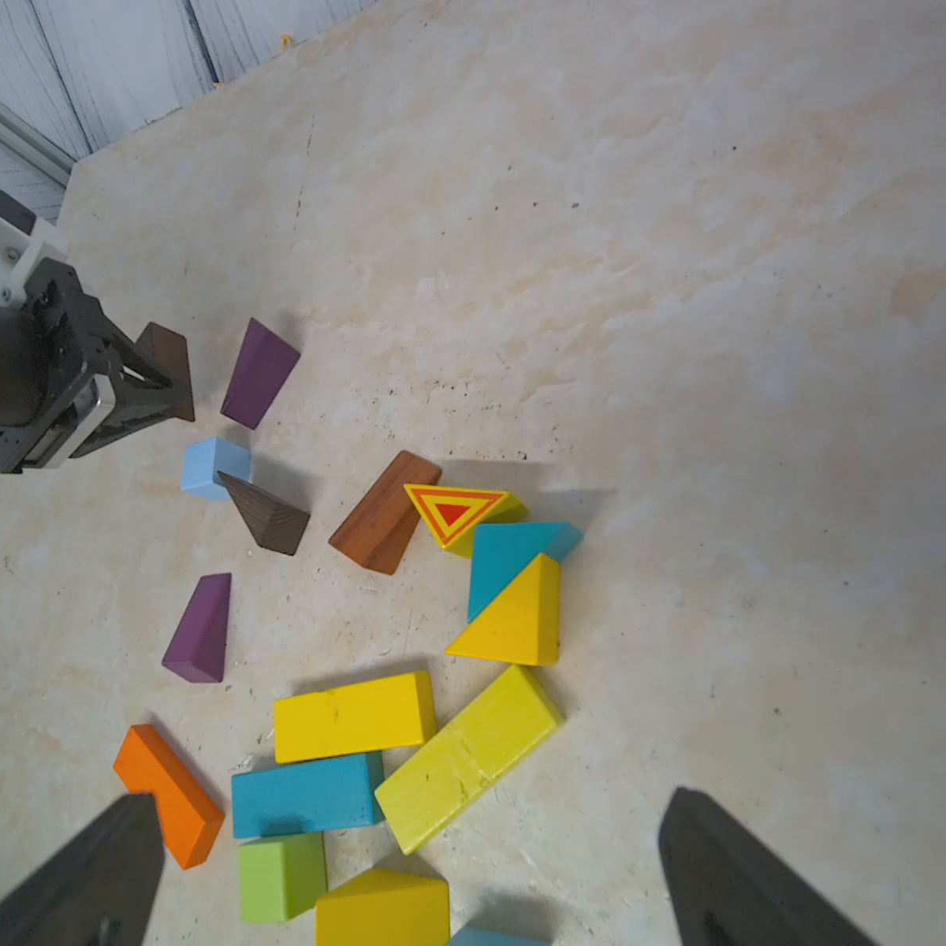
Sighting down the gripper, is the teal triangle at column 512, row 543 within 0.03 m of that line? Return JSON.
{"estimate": false}
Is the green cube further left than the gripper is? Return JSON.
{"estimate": true}
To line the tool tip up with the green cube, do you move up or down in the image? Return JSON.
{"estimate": "down"}
